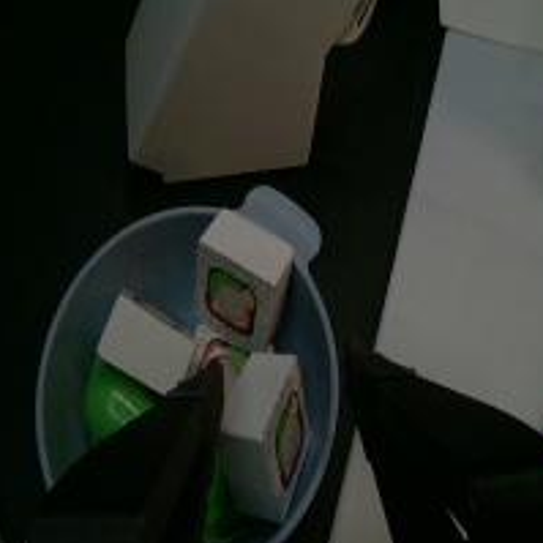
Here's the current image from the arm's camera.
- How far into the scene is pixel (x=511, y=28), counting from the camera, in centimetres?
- 31.7 centimetres.
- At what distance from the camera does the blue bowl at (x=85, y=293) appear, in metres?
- 0.185 metres.
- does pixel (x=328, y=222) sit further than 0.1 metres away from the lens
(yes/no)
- Yes.
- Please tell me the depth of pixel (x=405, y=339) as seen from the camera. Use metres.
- 0.226 metres.
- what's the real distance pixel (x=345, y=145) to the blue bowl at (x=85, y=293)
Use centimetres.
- 16.7 centimetres.
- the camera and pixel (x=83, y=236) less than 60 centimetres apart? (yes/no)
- Yes.
